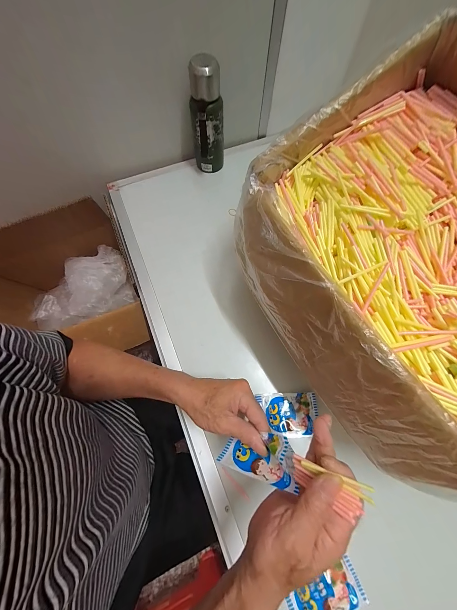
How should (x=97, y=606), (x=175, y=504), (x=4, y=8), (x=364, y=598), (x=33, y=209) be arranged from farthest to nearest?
(x=33, y=209) → (x=175, y=504) → (x=364, y=598) → (x=97, y=606) → (x=4, y=8)

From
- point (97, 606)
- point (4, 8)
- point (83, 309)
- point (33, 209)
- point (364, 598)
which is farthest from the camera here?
point (83, 309)

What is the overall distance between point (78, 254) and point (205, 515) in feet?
2.507

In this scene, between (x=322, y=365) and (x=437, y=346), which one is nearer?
(x=437, y=346)

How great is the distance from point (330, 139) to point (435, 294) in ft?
0.746

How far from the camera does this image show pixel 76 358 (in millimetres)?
325

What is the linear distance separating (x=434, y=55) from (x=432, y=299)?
0.285 m

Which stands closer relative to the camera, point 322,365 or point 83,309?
point 322,365

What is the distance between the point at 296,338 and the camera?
28.9cm

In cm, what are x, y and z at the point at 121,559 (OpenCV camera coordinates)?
(-12.4, 29.4, 25.7)

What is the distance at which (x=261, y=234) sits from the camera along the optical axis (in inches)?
10.28

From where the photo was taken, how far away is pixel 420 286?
240mm

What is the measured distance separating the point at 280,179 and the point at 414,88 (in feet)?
0.678

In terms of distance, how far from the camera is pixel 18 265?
668mm

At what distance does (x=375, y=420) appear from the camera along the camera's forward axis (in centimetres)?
23.1

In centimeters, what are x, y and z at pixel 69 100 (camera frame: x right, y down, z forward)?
(-16.4, -21.1, 22.9)

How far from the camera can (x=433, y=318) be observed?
0.230 meters

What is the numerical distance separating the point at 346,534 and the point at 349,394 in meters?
0.118

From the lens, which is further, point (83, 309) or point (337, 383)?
point (83, 309)

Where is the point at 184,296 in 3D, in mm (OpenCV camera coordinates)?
(-122, -24, 622)

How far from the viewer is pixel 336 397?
267mm

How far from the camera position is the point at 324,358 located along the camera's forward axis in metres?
0.261

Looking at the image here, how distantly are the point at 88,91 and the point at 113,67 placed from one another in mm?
74
